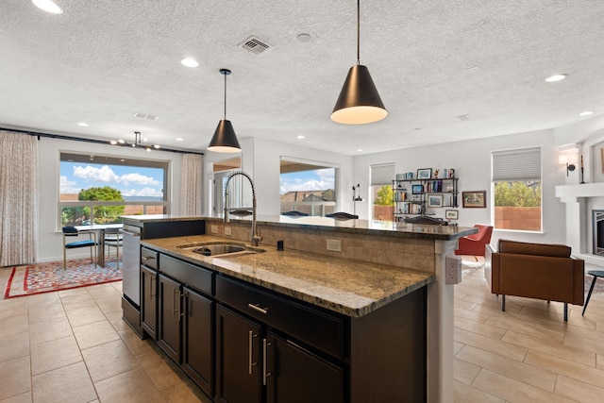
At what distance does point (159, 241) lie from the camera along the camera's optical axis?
269cm

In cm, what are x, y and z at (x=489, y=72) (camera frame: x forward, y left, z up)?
(314, -202, 139)

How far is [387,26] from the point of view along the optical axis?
2342mm

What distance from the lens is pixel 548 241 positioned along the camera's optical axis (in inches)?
227

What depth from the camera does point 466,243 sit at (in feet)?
18.9

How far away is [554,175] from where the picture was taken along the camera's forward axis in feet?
18.7

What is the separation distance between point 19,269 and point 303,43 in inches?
251

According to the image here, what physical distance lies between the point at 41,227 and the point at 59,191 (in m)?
0.82

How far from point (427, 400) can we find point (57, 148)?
24.9 feet

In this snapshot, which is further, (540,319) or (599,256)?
(599,256)

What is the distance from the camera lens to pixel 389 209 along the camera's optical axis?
27.8ft

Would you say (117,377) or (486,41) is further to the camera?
(486,41)

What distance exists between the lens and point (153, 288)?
2.41m

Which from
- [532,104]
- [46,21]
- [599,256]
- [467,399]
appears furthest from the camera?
[599,256]

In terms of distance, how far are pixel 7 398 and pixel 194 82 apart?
125 inches

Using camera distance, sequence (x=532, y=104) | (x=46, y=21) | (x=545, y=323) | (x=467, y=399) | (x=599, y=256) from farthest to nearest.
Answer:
1. (x=599, y=256)
2. (x=532, y=104)
3. (x=545, y=323)
4. (x=46, y=21)
5. (x=467, y=399)

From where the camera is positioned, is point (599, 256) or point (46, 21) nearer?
point (46, 21)

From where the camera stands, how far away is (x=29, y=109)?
174 inches

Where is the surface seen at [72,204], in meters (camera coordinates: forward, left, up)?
(6.31, 4.97, -0.06)

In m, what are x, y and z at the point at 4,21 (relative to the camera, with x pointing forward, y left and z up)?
(2.24, 2.28, 1.38)

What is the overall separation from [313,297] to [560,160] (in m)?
6.74

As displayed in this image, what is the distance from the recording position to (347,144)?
23.9 feet

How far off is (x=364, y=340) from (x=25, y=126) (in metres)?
7.31
